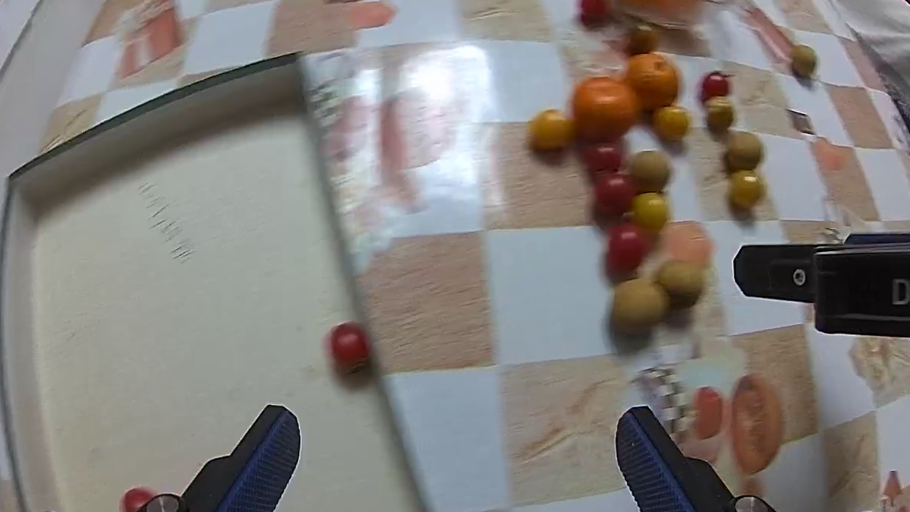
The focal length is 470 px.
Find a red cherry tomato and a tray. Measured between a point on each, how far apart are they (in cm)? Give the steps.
Red cherry tomato: at (348, 340), depth ~ 19.5 cm
Tray: at (176, 285), depth ~ 20.7 cm
Offset across the image ~ 9.9 cm
Depth offset = 20.7 - 19.5 = 1.2 cm
Straight-line distance = sqrt(offset across the image**2 + depth offset**2) = sqrt(9.9**2 + 1.2**2) = 10.0 cm
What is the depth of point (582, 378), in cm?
21.0
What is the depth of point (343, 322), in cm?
21.0
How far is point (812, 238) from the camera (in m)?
0.239
